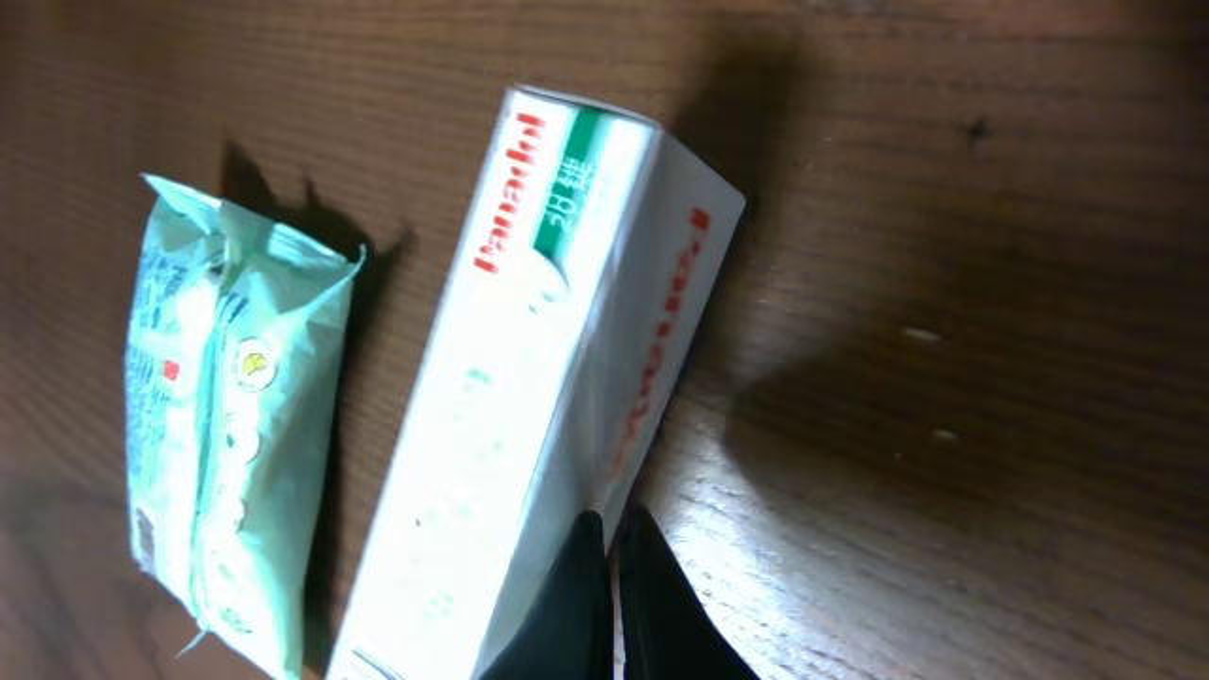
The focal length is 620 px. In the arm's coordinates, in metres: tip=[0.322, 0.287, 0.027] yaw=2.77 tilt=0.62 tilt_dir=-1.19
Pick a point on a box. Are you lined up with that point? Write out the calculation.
Box: at (601, 218)
Where the gripper would land if it went straight down: (678, 505)
Offset right in the picture ≈ 0.010 m, ignoring height (the point only appears left of the landing spot because of the viewpoint)
Offset up in the picture ≈ 0.049 m
Picture right, in the arm's axes = (cos(yaw), sin(yaw)) = (cos(2.77), sin(2.77)) = (-0.932, 0.363)
Picture up, in the arm's axes = (-sin(yaw), cos(yaw)) = (-0.363, -0.932)
Move = offset right × picture right + offset up × picture up = 0.010 × (-0.932, 0.363) + 0.049 × (-0.363, -0.932) = (-0.027, -0.042) m
New position = tip + move = (0.322, 0.287) + (-0.027, -0.042) = (0.295, 0.245) m
Distance to move = √((-0.027)² + (-0.042)²) = 0.050 m
Lined up (within 0.02 m)? 0.050 ≥ 0.02, so no
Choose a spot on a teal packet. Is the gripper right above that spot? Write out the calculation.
Teal packet: at (246, 286)
Where the gripper would land if it went straight down: (678, 505)
Offset right in the picture ≈ -0.102 m
Offset up in the picture ≈ 0.047 m
Picture right, in the arm's axes = (cos(yaw), sin(yaw)) = (cos(2.77), sin(2.77)) = (-0.932, 0.363)
Picture up, in the arm's axes = (-sin(yaw), cos(yaw)) = (-0.363, -0.932)
Move = offset right × picture right + offset up × picture up = -0.102 × (-0.932, 0.363) + 0.047 × (-0.363, -0.932) = (0.078, -0.081) m
New position = tip + move = (0.322, 0.287) + (0.078, -0.081) = (0.400, 0.206) m
Distance to move = √(0.078² + (-0.081)²) = 0.112 m
Lined up (within 0.02 m)? 0.112 ≥ 0.02, so no
